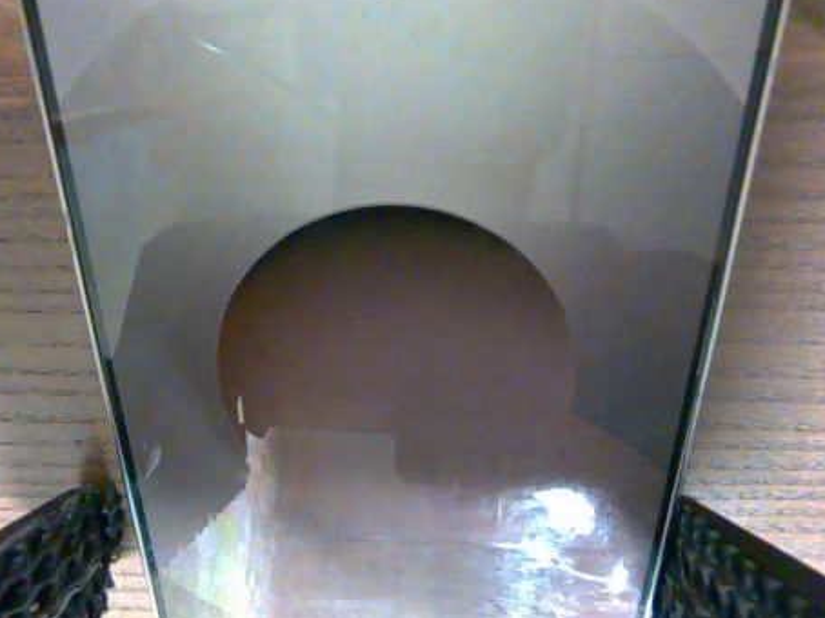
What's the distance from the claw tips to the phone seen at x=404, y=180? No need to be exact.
Approximately 6 centimeters.
